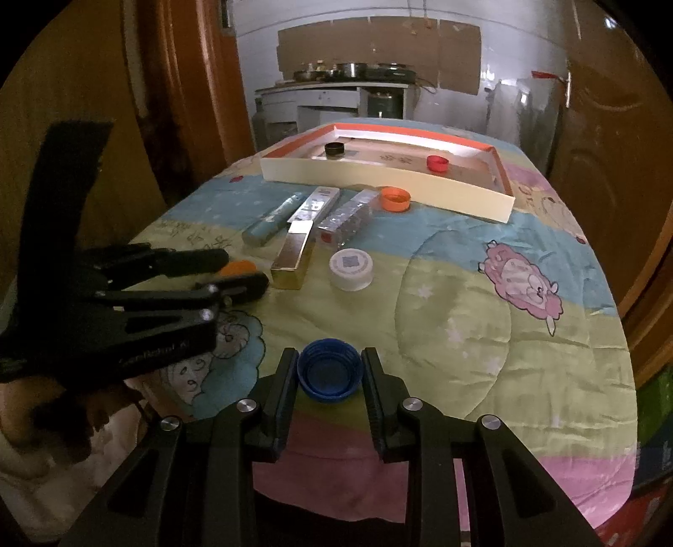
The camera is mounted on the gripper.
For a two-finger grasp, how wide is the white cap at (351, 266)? 0.027 m
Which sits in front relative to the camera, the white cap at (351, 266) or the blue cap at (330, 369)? the blue cap
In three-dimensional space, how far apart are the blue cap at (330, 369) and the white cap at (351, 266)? 0.073 m
